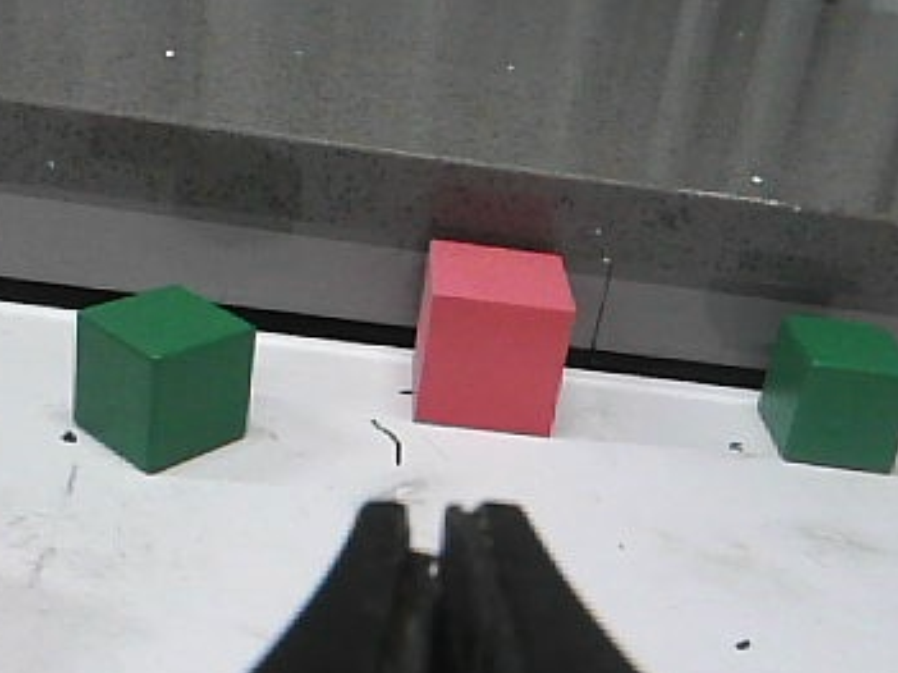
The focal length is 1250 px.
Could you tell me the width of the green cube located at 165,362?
2.5 inches.
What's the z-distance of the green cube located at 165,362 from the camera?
17.5 inches.
